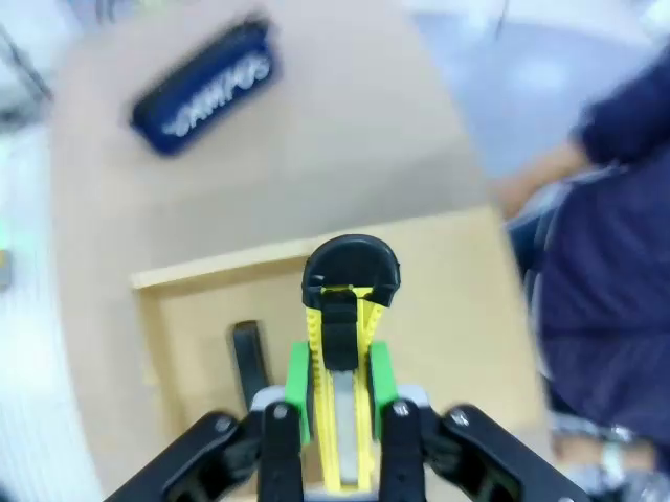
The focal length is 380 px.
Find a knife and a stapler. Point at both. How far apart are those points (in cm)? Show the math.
Knife: pixel (340, 356), depth ~ 13.0 cm
Stapler: pixel (248, 360), depth ~ 35.9 cm
Gap across the image ~ 11.0 cm
Depth gap = 35.9 - 13.0 = 22.9 cm
Straight-line distance = sqrt(gap across the image**2 + depth gap**2) = sqrt(11.0**2 + 22.9**2) = 25.4 cm
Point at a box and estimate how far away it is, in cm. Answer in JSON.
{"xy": [208, 275], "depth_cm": 35.8}
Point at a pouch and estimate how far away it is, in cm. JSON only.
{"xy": [204, 90], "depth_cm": 39.4}
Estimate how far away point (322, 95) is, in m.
0.489
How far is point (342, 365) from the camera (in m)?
0.131
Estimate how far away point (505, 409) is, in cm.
35.3
